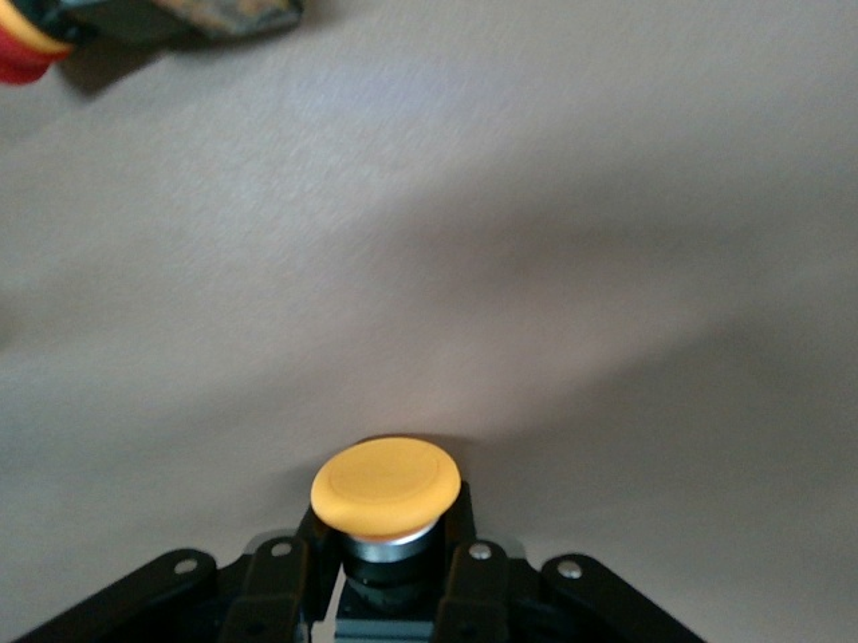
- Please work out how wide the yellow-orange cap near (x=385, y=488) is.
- 3.8 cm
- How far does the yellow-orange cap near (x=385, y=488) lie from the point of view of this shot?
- 13.1 cm
